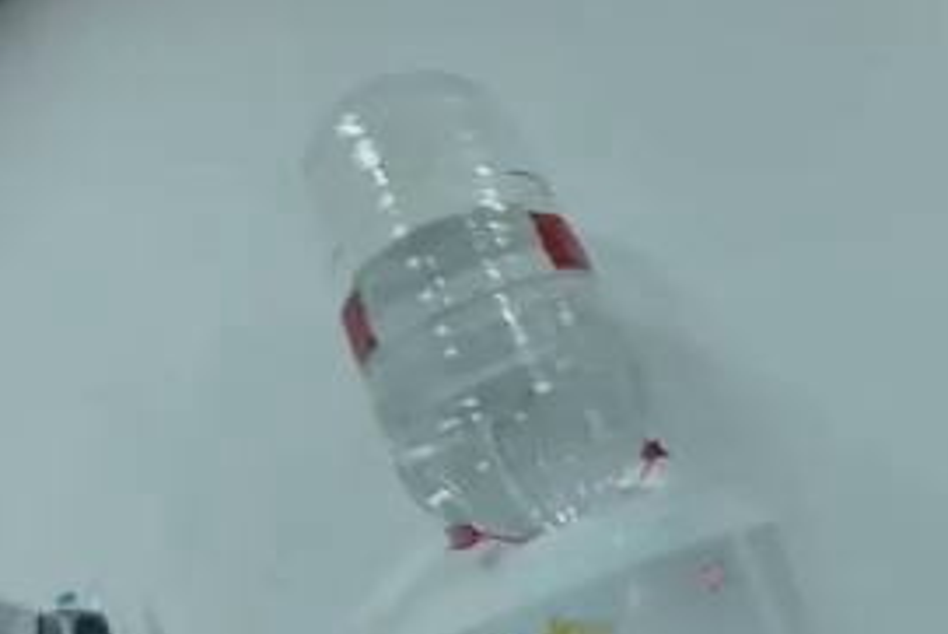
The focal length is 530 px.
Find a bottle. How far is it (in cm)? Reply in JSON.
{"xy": [487, 348], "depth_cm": 40.3}
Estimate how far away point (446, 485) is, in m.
0.417
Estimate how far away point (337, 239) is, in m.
0.450
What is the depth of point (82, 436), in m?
0.755
